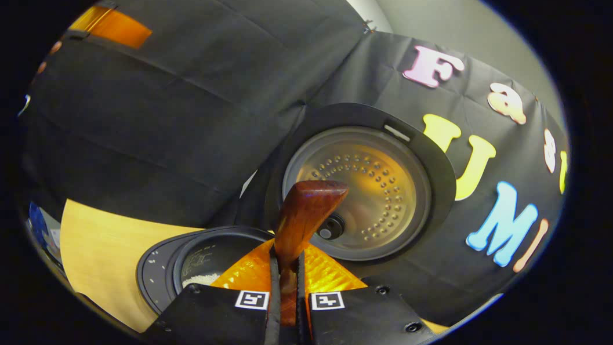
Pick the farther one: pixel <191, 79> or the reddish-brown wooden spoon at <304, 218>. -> My answer is pixel <191, 79>.
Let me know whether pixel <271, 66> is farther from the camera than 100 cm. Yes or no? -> No.
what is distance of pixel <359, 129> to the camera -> I'd estimate 18.4 cm.
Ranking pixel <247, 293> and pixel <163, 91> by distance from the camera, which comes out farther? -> Pixel <163, 91> is the more distant one.
